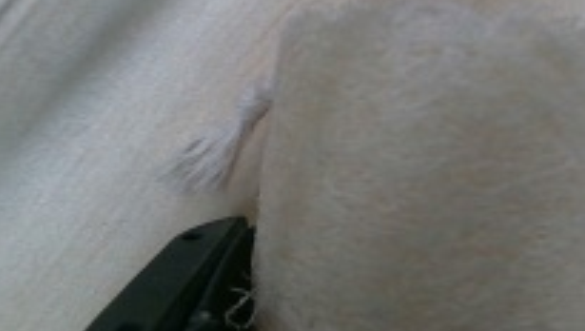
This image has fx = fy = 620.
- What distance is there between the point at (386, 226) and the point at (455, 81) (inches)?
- About 0.7 in, straight-line.
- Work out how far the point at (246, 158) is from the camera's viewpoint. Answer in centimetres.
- I'd estimate 11.9 cm.
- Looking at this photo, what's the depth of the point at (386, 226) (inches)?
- Its depth is about 2.8 in.
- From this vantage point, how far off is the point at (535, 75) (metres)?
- 0.068 m from the camera.
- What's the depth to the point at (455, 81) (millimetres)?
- The depth is 69 mm.
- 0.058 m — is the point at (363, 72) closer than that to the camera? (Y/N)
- N.
